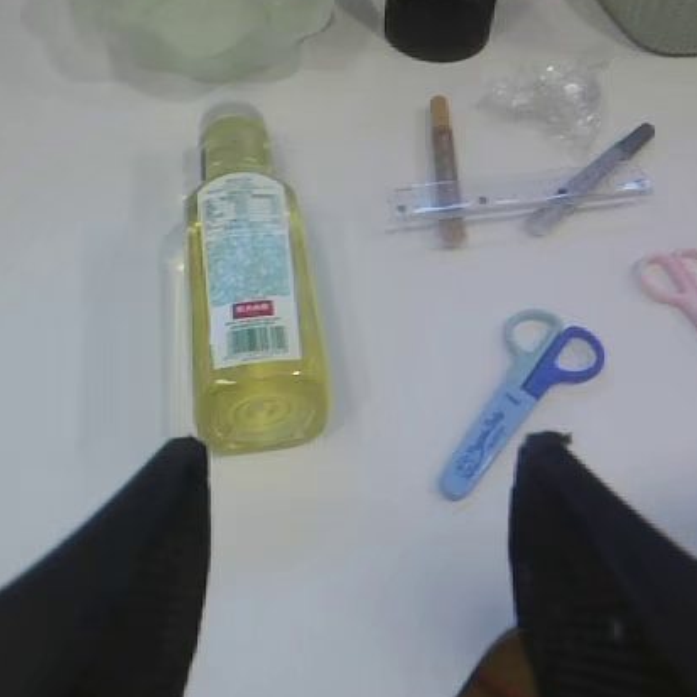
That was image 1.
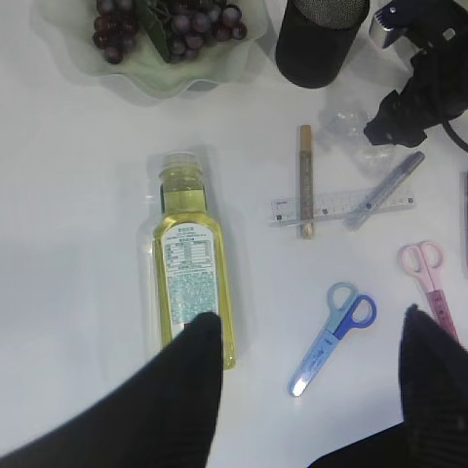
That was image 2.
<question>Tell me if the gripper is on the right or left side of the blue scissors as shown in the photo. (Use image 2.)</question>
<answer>Left.</answer>
